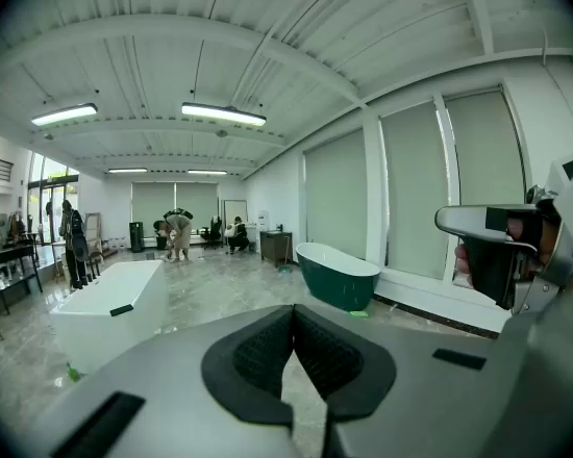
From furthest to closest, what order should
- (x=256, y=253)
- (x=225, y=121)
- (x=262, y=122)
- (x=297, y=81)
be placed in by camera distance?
(x=256, y=253)
(x=225, y=121)
(x=262, y=122)
(x=297, y=81)

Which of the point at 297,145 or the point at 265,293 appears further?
the point at 297,145

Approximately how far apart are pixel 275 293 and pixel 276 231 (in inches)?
71.64

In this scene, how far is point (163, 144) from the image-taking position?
9.401ft

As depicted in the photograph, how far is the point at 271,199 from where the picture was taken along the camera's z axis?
4.45 meters

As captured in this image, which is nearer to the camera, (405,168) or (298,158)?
(405,168)

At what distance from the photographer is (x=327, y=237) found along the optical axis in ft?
9.77

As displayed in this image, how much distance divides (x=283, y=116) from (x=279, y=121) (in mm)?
185

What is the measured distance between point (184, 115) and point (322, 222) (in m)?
3.19

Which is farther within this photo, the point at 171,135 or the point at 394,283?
the point at 171,135

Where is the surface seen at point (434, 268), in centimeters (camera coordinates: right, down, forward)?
(177.1, 47.7, 143.1)

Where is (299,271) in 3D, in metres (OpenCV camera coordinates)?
(0.266, 0.876, 3.196)

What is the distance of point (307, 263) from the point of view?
2092 mm

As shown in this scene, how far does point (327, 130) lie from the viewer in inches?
102.32

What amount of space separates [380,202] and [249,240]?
4.23m

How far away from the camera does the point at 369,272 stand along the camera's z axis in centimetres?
182.1

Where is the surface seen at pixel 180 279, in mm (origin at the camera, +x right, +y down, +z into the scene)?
(-2001, 957, 2615)

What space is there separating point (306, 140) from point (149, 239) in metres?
6.14

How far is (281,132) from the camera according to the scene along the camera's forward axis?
3059 millimetres

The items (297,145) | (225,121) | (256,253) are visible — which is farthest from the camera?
(256,253)

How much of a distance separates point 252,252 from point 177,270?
2265mm

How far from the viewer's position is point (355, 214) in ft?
7.95

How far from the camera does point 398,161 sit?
1722mm
